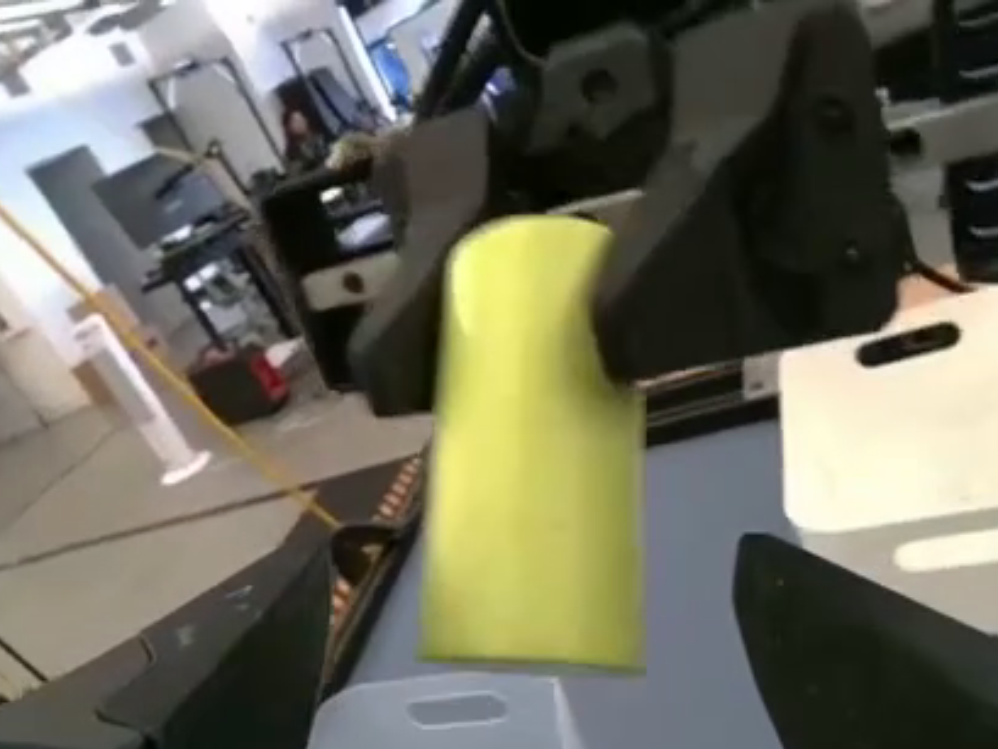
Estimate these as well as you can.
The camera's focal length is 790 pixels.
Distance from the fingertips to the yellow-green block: 2.2 centimetres.
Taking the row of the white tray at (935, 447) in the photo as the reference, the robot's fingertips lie below it.
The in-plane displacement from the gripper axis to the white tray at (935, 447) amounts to 26.8 centimetres to the right and 10.2 centimetres down.
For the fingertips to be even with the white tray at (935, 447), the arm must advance 33.6 centimetres.
